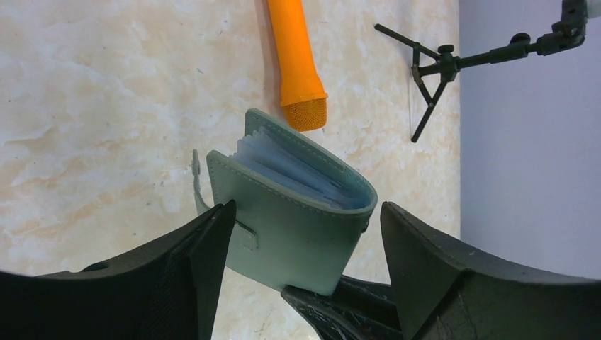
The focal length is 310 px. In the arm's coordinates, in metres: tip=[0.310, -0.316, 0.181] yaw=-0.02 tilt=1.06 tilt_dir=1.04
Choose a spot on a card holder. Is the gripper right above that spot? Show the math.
Card holder: at (305, 200)
Where the gripper would land: (305, 209)
Gap right in the picture ≈ -0.011 m
Gap up in the picture ≈ 0.006 m
Picture right, in the arm's axes = (cos(yaw), sin(yaw)) = (cos(-0.02), sin(-0.02)) = (1.000, -0.020)
Picture up, in the arm's axes = (-sin(yaw), cos(yaw)) = (0.020, 1.000)
Move = gap right × picture right + gap up × picture up = -0.011 × (1.000, -0.020) + 0.006 × (0.020, 1.000) = (-0.011, 0.006) m
Target = tip + move = (0.310, -0.316) + (-0.011, 0.006) = (0.299, -0.310) m
Distance to move = √((-0.011)² + 0.006²) = 0.013 m
Lined up (within 0.02 m)? 0.013 < 0.02, so yes
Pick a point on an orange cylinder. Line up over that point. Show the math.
Orange cylinder: at (303, 93)
Where the gripper would land: (305, 209)
Gap right in the picture ≈ 0.096 m
Gap up in the picture ≈ 0.093 m
Picture right, in the arm's axes = (cos(yaw), sin(yaw)) = (cos(-0.02), sin(-0.02)) = (1.000, -0.020)
Picture up, in the arm's axes = (-sin(yaw), cos(yaw)) = (0.020, 1.000)
Move = gap right × picture right + gap up × picture up = 0.096 × (1.000, -0.020) + 0.093 × (0.020, 1.000) = (0.098, 0.091) m
Target = tip + move = (0.310, -0.316) + (0.098, 0.091) = (0.408, -0.225) m
Distance to move = √(0.098² + 0.091²) = 0.134 m
Lined up before the move (within 0.02 m)? 0.134 ≥ 0.02, so no
